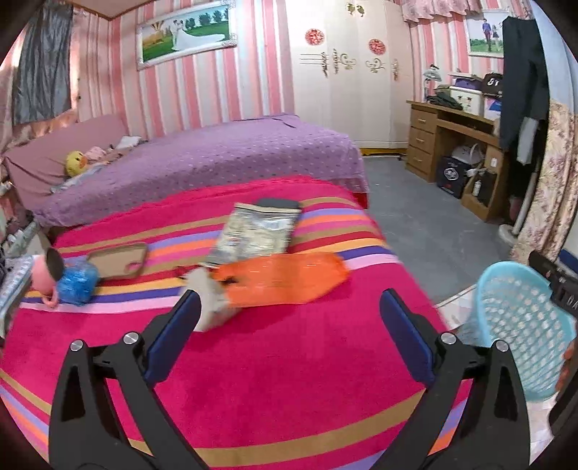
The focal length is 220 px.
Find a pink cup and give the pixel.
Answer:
(45, 273)

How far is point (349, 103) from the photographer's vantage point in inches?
84.10

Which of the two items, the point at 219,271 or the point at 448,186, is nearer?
the point at 219,271

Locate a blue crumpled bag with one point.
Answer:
(78,284)

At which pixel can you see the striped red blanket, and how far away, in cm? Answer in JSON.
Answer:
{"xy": [282, 362], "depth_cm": 17.4}

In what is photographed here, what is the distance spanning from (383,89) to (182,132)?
2.348 meters

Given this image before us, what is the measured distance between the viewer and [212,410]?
0.435 feet

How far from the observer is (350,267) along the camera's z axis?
0.264 meters

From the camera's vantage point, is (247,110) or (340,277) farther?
(247,110)

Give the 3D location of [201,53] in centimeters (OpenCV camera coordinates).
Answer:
(-108.6, -220.0, 196.7)

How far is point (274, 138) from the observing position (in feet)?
3.443

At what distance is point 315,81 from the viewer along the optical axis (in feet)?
6.400

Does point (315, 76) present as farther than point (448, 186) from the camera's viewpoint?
Yes

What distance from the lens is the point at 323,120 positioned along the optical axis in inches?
86.73

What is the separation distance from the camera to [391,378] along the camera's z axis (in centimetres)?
14.6

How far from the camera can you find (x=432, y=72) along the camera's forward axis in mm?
1389

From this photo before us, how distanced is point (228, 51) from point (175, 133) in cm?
124.8

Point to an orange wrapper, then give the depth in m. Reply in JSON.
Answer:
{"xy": [282, 280], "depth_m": 0.239}

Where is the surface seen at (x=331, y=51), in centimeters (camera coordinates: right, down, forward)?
(45.4, -189.7, 177.3)

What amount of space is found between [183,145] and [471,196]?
2175 millimetres

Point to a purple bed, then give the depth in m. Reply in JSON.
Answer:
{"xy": [202, 159], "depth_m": 0.940}

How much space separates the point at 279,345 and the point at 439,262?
3.549ft

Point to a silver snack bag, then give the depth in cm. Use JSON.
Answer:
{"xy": [255, 233], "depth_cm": 29.4}
